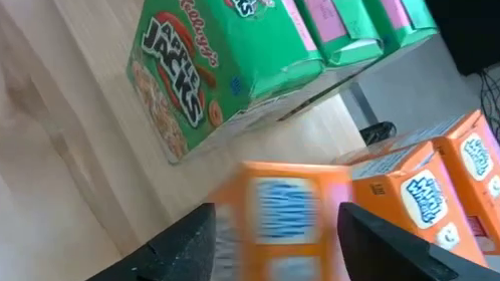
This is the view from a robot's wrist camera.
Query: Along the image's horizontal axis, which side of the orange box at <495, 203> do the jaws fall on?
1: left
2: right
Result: 1
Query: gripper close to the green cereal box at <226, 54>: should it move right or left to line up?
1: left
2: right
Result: 1
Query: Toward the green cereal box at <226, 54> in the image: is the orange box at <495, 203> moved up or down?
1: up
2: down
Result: 1
